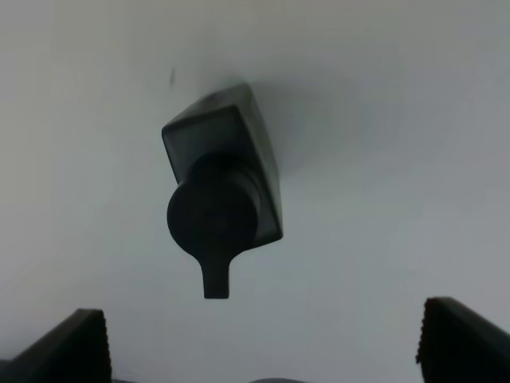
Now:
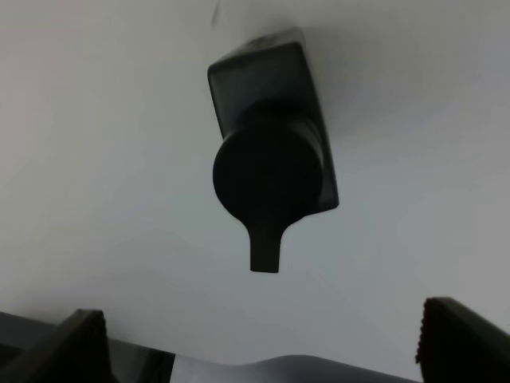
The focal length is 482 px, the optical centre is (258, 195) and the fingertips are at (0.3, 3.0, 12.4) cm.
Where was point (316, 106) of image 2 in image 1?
[255, 156]
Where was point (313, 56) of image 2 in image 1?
[262, 106]
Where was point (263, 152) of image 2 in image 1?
[206, 200]
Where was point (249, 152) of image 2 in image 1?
[195, 199]
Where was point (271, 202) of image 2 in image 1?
[216, 240]
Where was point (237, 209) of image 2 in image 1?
[190, 247]
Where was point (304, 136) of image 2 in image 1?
[241, 184]
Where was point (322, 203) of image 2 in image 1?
[260, 239]
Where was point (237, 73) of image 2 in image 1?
[186, 132]
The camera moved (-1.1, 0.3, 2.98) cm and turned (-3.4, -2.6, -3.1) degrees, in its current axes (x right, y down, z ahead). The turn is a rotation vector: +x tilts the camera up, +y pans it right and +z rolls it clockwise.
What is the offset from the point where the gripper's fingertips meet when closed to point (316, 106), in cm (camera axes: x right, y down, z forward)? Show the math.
Same point in image 1: (255, 156)
Lens distortion: small
Without the rotation = (255, 156) rotated by (3.4, 2.6, 3.1) degrees = (280, 127)
Parallax in x = 280 - 316 = -36 px
Pixels from centre = 280 - 258 = 22 px
Depth = (focal length * move right - pixels from centre * move ahead) / parallax = (482 * (-1.1) - 22 * 2.98) / (-36) = (-530.2 - 65.56) / (-36) = -595.76 / (-36) = 16.5 cm
Right of the camera = (x - centre x) * depth / focal length = (316 - 258) * 16.5 / 482 = 2.0 cm
Down from the camera = (y - centre y) * depth / focal length = (106 - 195) * 16.5 / 482 = -3.0 cm
Offset = (right, down, depth) - fingertips = (2.0, -3.0, 16.5) - (0.3, 3.0, 12.4) = (1.7, -6.0, 4.1) cm
Between the fingers? no
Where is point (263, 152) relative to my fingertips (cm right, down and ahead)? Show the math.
Same point in image 1: (206, 200)
Lens distortion: small
Without the rotation = (206, 200) rotated by (3.4, 2.6, 3.1) degrees = (229, 169)
Parallax in x = 229 - 263 = -34 px
Pixels from centre = 229 - 258 = -29 px
Depth = (focal length * move right - pixels from centre * move ahead) / parallax = (482 * (-1.1) - (-29) * 2.98) / (-34) = (-530.2 - (-86.42)) / (-34) = -443.78 / (-34) = 13.1 cm
Right of the camera = (x - centre x) * depth / focal length = (263 - 258) * 13.1 / 482 = 0.1 cm
Down from the camera = (y - centre y) * depth / focal length = (152 - 195) * 13.1 / 482 = -1.2 cm
Offset = (right, down, depth) - fingertips = (0.1, -1.2, 13.1) - (0.3, 3.0, 12.4) = (-0.2, -4.2, 0.7) cm
Between the fingers? no
